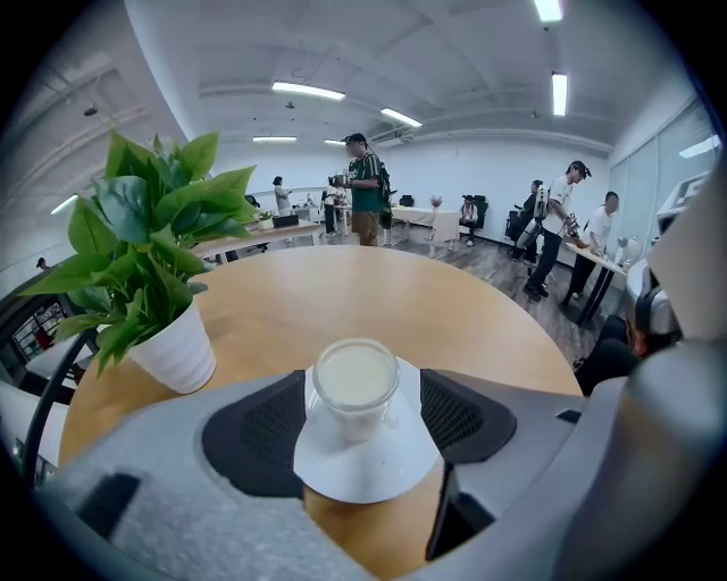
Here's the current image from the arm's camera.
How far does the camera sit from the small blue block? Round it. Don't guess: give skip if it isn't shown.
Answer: skip
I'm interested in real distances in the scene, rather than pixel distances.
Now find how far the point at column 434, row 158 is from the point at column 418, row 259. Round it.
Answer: Roughly 560 centimetres in a straight line.
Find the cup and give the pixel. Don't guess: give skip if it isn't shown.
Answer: column 354, row 381
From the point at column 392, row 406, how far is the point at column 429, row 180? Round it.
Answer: The distance is about 590 centimetres.
